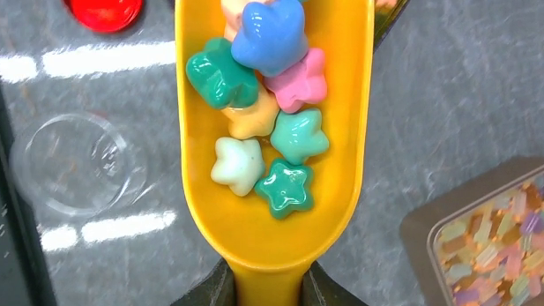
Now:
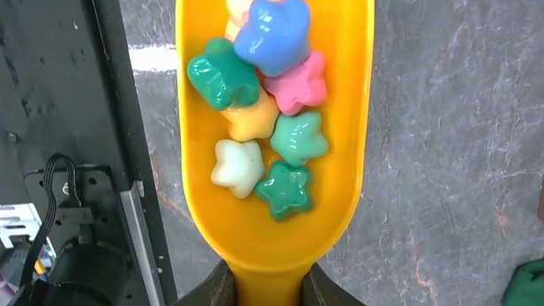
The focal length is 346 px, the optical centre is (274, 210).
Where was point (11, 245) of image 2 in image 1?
out of view
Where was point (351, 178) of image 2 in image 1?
moved
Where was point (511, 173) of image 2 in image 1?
[395, 305]
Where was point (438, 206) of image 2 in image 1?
out of view
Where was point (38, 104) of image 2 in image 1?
out of view
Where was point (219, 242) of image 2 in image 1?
moved
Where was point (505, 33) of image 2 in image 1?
hidden
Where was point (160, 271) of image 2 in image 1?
out of view
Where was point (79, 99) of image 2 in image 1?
[7, 305]
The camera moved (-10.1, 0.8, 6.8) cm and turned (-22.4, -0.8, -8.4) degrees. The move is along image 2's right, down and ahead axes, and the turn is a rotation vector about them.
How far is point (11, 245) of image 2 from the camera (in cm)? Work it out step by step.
Same point in image 1: out of view, so can't triangulate
Estimated depth ~ 32.7 cm
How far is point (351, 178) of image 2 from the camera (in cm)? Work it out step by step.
Same point in image 1: it moved, so can't triangulate
Estimated depth ~ 10.9 cm
